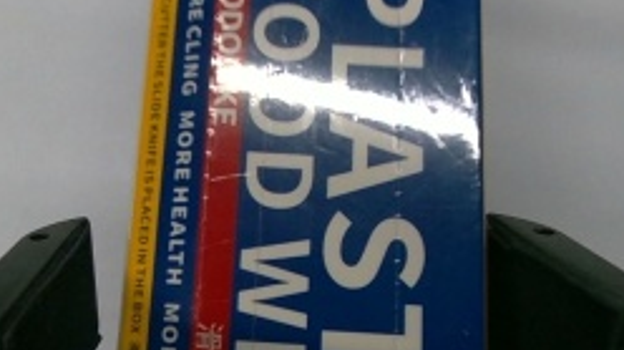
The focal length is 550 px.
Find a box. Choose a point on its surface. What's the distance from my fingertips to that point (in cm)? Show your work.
Where the fingertips would meet: at (281, 243), depth ~ 11.2 cm
Box: at (323, 222), depth ~ 8.0 cm
Forward = object depth - fingertip depth = 8.0 - 11.2 = -3.2 cm
Right of the fingertips ~ 0.4 cm
Down from the fingertips ~ -0.5 cm
Straight-line distance = sqrt(forward**2 + right**2 + down**2) = sqrt((-3.2)**2 + 0.4**2 + (-0.5)**2) = 3.3 cm
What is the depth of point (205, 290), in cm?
8.0
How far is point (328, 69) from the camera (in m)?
0.085
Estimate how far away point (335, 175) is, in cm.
8.2
